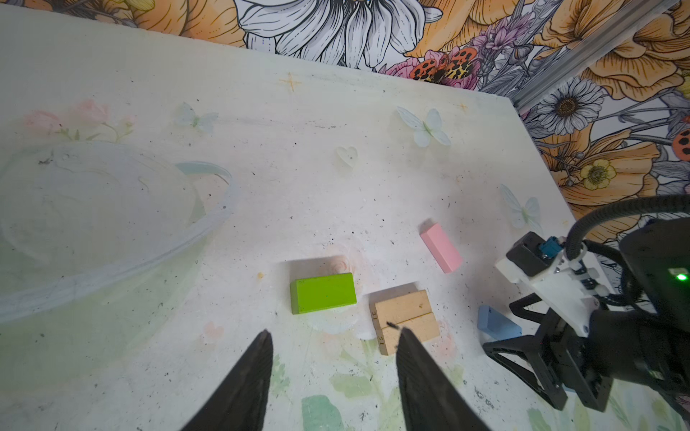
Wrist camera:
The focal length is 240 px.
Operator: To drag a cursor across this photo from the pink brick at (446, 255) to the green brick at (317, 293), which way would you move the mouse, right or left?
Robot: left
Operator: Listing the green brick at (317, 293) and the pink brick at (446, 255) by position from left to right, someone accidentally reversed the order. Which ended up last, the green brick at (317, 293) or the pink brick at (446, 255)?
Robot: the green brick
